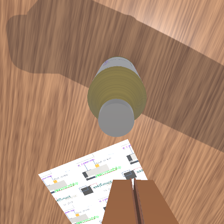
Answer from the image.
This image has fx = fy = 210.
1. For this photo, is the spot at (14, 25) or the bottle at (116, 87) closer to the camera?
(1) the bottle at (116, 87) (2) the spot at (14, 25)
(1) the bottle at (116, 87)
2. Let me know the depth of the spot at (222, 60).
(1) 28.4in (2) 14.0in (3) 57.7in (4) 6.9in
(2) 14.0in
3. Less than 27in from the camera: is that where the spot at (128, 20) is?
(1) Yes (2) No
(1) Yes
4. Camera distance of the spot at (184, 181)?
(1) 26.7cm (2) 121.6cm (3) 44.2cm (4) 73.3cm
(3) 44.2cm
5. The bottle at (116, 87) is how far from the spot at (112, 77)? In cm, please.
1.7cm
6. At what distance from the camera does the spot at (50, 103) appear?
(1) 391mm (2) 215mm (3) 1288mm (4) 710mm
(1) 391mm
